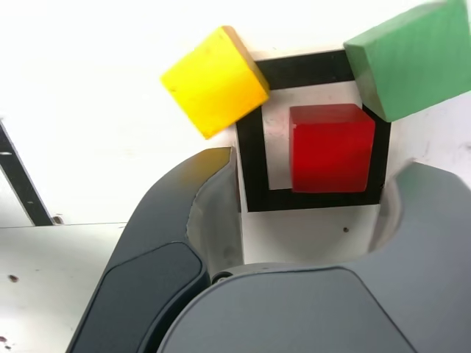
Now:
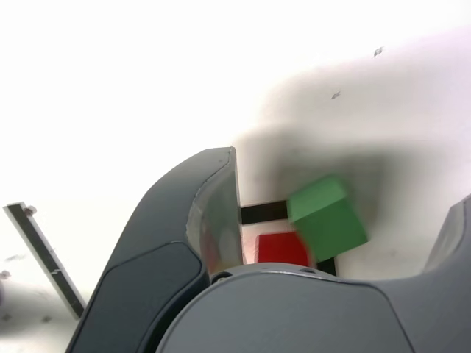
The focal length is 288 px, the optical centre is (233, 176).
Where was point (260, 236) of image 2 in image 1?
[295, 108]
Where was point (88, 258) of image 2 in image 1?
[52, 134]
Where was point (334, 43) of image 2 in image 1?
out of view
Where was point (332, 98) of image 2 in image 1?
out of view
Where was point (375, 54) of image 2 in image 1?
out of view
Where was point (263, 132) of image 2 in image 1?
out of view
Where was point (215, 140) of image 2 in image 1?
out of view
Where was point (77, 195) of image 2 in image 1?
[38, 26]
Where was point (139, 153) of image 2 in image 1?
out of view
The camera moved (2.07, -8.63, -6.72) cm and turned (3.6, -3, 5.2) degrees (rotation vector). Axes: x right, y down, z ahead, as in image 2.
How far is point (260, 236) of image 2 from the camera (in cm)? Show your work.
Same point in image 1: (295, 108)
Lens distortion: small
With the camera's turn undone = (295, 108) rotated by (-3.6, 3, -5.2) degrees = (304, 120)
Shift in y = 120 - 236 = -116 px
Pixels from centre = 120 - 176 = -56 px
Depth = (focal length × move down - pixels from centre × move ahead) / shift = (288 × (-8.63) - (-56) × (-6.72)) / (-116) = (-2485.44 - 376.32) / (-116) = -2861.76 / (-116) = 24.7 cm
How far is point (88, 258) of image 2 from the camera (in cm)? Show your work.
Same point in image 1: (52, 134)
Lens distortion: small
With the camera's turn undone = (52, 134) rotated by (-3.6, 3, -5.2) degrees = (71, 169)
Shift in y = 169 - 258 = -89 px
Pixels from centre = 169 - 176 = -7 px
Depth = (focal length × move down - pixels from centre × move ahead) / shift = (288 × (-8.63) - (-7) × (-6.72)) / (-89) = (-2485.44 - 47.04) / (-89) = -2532.48 / (-89) = 28.5 cm
